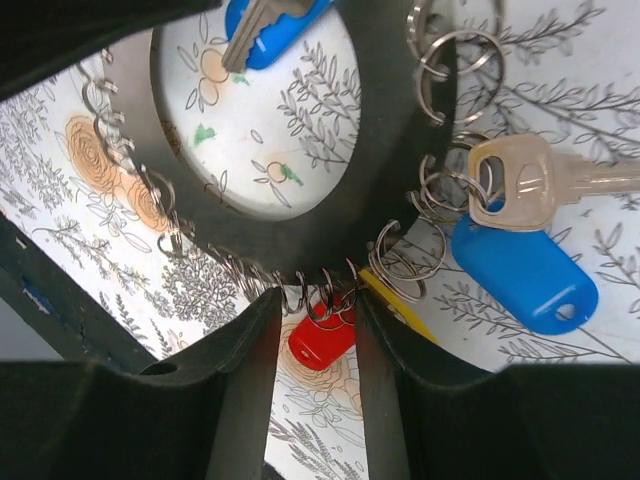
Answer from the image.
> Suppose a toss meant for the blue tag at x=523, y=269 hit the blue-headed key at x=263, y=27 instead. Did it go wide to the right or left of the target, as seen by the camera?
left
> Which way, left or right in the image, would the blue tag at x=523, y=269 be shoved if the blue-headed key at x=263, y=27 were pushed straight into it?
right
